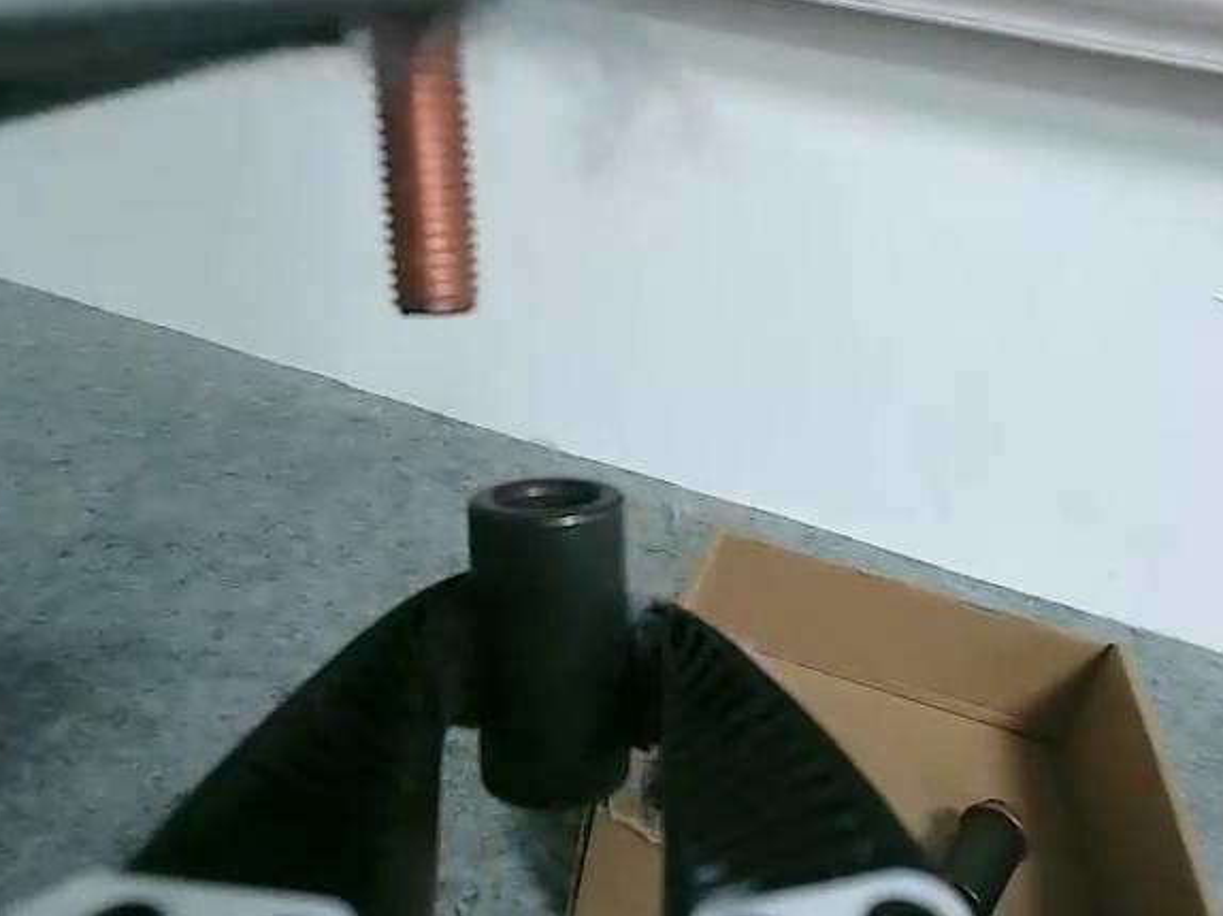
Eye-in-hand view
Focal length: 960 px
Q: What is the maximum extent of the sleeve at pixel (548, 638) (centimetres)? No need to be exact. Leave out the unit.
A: 4
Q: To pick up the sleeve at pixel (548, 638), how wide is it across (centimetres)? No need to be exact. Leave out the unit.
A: 2
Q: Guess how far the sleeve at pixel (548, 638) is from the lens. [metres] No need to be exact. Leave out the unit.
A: 0.12
